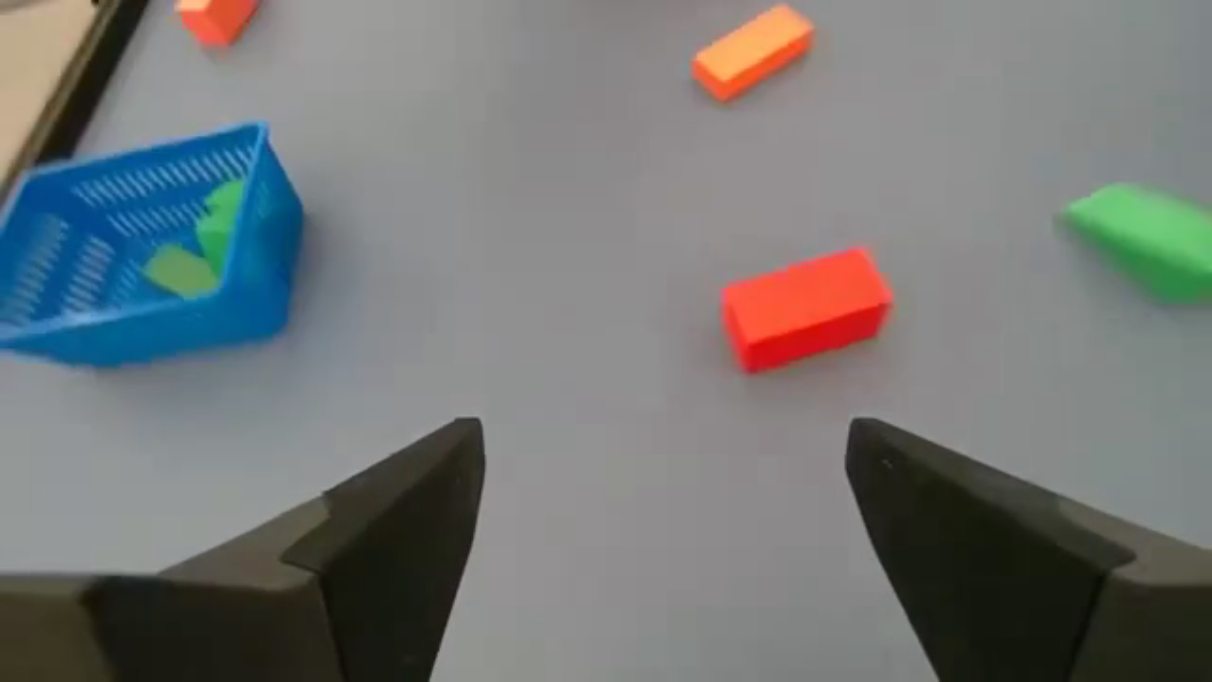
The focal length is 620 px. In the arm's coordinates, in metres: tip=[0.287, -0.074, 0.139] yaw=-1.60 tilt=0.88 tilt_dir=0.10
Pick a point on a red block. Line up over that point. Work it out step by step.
Red block: pixel (805, 309)
Going straight down, the gripper lands at: (698, 586)
Error right in the image ≈ 0.053 m
Error up in the image ≈ 0.102 m
Image right, in the arm's axes = (cos(yaw), sin(yaw)) = (cos(-1.60), sin(-1.60)) = (-0.029, -1.000)
Image up, in the arm's axes = (-sin(yaw), cos(yaw)) = (1.000, -0.029)
Move = error right * image right + error up * image up = 0.053 * (-0.029, -1.000) + 0.102 * (1.000, -0.029) = (0.100, -0.056) m
New position = tip + move = (0.287, -0.074) + (0.100, -0.056) = (0.387, -0.130) m
Distance to move = sqrt(0.100^2 + (-0.056)^2) = 0.115 m
Lined up before moving (within 0.02 m)? 0.115 >= 0.02, so no
